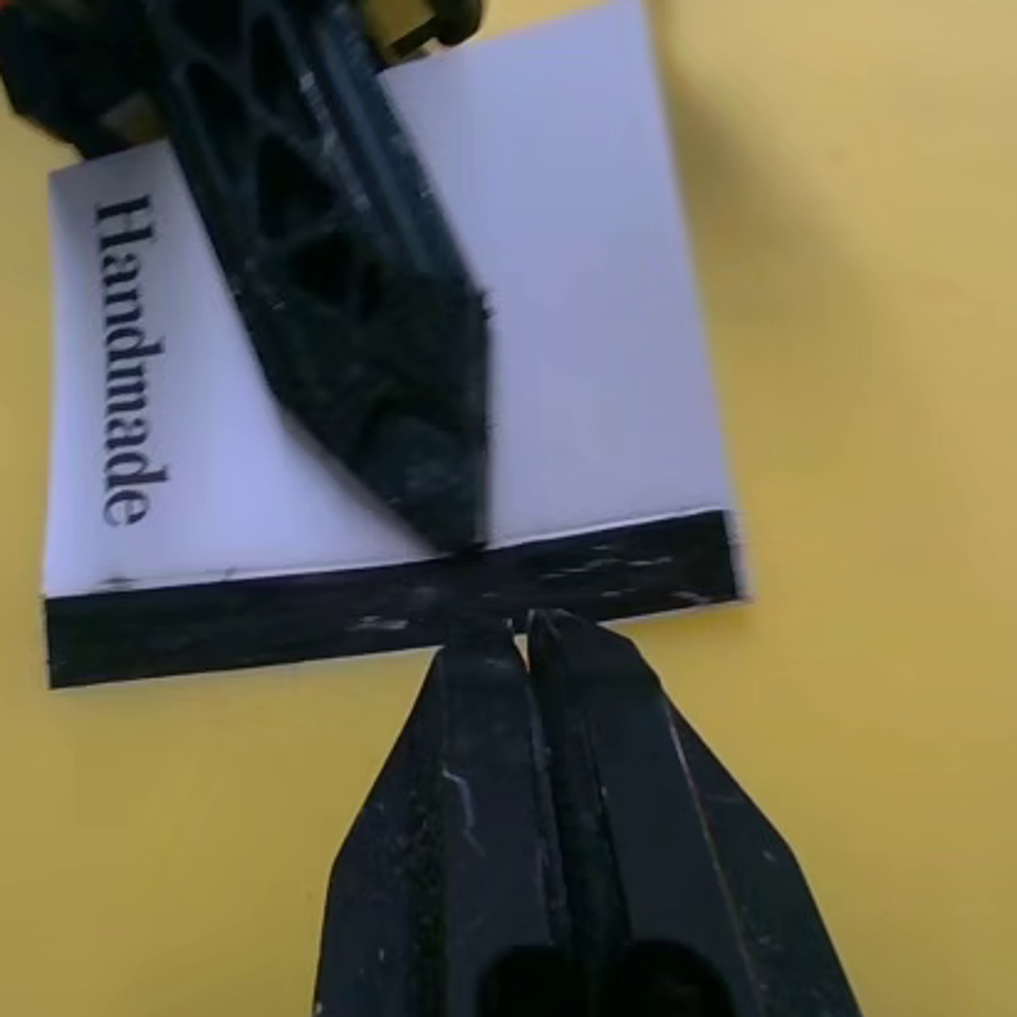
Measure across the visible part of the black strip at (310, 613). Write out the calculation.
Actual size ≈ 8.0 cm
Edges: (51, 648), (733, 557)
Size in pixels = √((733 − 51)² + (648 − 557)²) = 688 px
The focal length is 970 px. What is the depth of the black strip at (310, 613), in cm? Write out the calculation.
Depth = focal length × actual size ÷ size in pixels = 970 × 8.0 ÷ 688 = 11.3 cm
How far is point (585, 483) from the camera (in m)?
0.114
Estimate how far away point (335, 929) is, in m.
0.062
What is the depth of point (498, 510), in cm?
11.4
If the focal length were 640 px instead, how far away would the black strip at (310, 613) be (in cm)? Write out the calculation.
Depth = focal length × actual size ÷ size in pixels = 640 × 8.0 ÷ 688 = 7.4 cm
